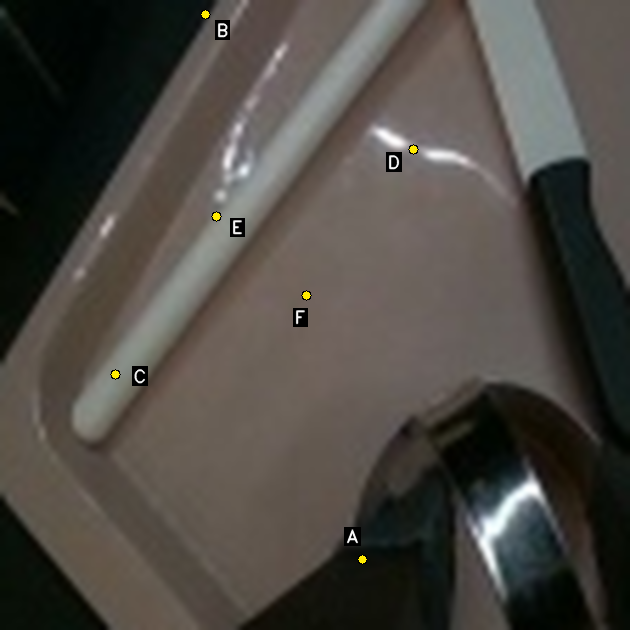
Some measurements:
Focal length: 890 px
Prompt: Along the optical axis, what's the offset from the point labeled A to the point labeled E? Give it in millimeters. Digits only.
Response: 106

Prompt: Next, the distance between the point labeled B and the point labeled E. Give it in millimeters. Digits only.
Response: 45

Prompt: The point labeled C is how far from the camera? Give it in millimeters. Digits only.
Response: 212

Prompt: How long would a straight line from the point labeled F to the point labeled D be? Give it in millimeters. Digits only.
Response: 38

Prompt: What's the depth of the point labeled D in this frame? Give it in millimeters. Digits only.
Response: 220

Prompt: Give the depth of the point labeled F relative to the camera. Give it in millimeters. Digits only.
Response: 215

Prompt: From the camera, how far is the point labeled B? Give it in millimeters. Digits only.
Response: 236

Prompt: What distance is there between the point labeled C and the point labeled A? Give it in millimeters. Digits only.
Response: 115

